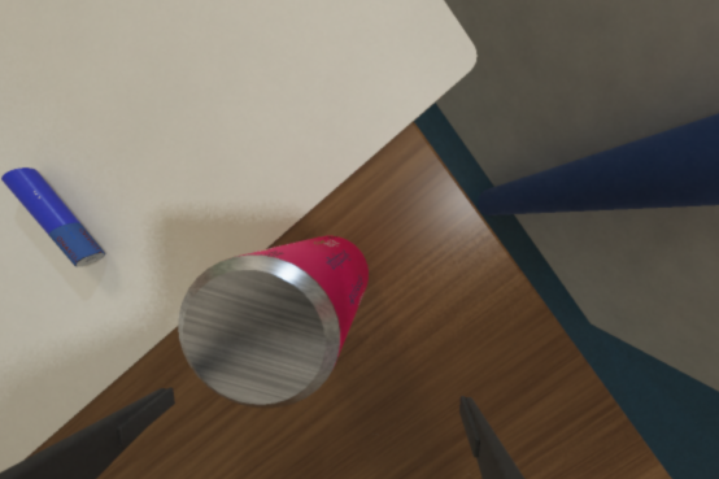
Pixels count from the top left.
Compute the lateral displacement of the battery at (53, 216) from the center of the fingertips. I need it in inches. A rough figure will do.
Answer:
The lateral move that lines the hand up with the battery at (53, 216) is 8 in to the left.
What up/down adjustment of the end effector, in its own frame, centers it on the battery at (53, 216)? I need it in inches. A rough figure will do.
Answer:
The up/down offset of the battery at (53, 216) from the tool axis, in the gripper's frame, is 2 in up.
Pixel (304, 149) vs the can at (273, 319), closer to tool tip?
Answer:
Between pixel (304, 149) and the can at (273, 319), my fingertips are closest to the can at (273, 319).
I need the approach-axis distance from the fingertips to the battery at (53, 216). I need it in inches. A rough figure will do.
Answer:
In the pointing direction, the distance still to close between the jaws and the battery at (53, 216) is 5 in.
